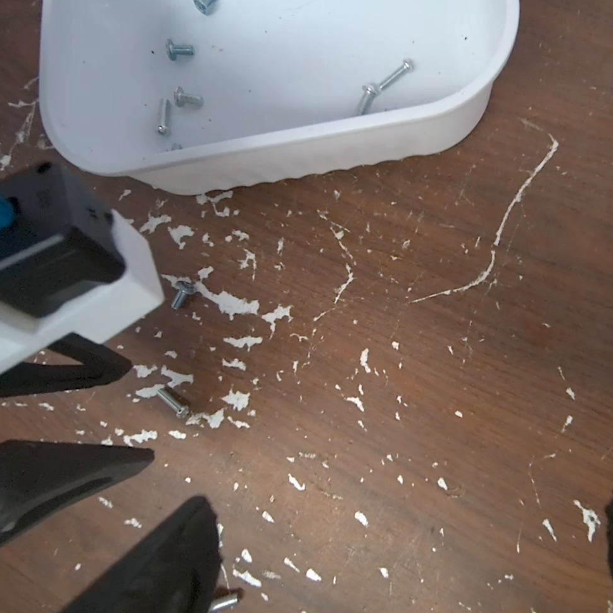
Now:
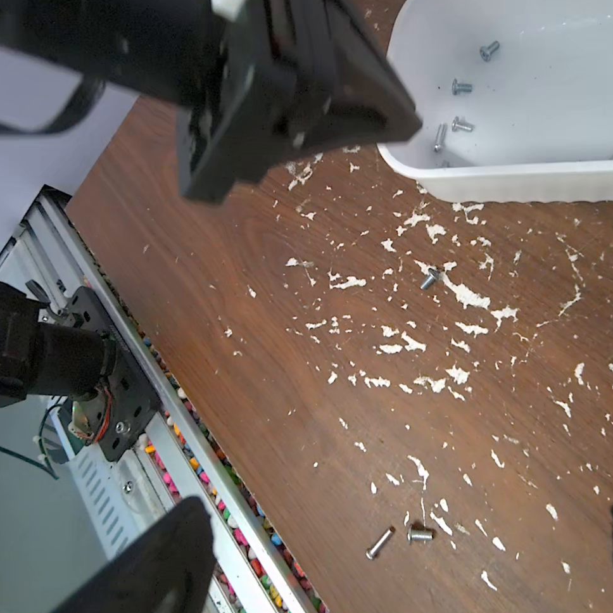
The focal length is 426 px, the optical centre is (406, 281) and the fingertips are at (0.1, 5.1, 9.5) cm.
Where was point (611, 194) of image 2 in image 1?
[361, 157]
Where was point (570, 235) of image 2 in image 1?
[332, 210]
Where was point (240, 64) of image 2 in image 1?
out of view
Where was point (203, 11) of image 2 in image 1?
out of view
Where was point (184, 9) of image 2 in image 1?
out of view
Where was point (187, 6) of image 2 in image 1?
out of view
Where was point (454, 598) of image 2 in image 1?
out of view
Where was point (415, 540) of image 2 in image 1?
[220, 610]
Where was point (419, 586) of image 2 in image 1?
out of view
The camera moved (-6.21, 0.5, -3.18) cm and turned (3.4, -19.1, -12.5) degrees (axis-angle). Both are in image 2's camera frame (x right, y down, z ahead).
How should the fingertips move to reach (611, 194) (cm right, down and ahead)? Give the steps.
In image 1: (361, 157)
Lens distortion: small
Without the rotation = (361, 157) rotated by (-3.4, 19.1, 12.5) degrees = (529, 190)
Disparity in x = 529 - 611 = -82 px
Pixels from centre = 529 - 406 = 123 px
Depth = (focal length · move right - pixels from centre · move ahead) / disparity = (426 · (-6.21) - 123 · (-3.18)) / (-82) = (-2645.46 - (-391.14)) / (-82) = -2254.32 / (-82) = 27.5 cm
Right of the camera ≈ 13.2 cm
Down from the camera ≈ -5.3 cm
From the fingertips = (right, down, depth) - fingertips = (13.2, -5.3, 27.5) - (0.1, 5.1, 9.5) = (13.1, -10.4, 18.0) cm
Between the fingers? no
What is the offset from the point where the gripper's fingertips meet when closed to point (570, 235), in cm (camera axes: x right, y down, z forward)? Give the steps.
In image 1: (332, 210)
Lens distortion: small
Without the rotation = (332, 210) rotated by (-3.4, 19.1, 12.5) degrees = (489, 237)
Disparity in x = 489 - 570 = -81 px
Pixels from centre = 489 - 406 = 83 px
Depth = (focal length · move right - pixels from centre · move ahead) / disparity = (426 · (-6.21) - 83 · (-3.18)) / (-81) = (-2645.46 - (-263.94)) / (-81) = -2381.52 / (-81) = 29.4 cm
Right of the camera ≈ 11.3 cm
Down from the camera ≈ -3.0 cm
From the fingertips = (right, down, depth) - fingertips = (11.3, -3.0, 29.4) - (0.1, 5.1, 9.5) = (11.2, -8.1, 19.9) cm
Between the fingers? no
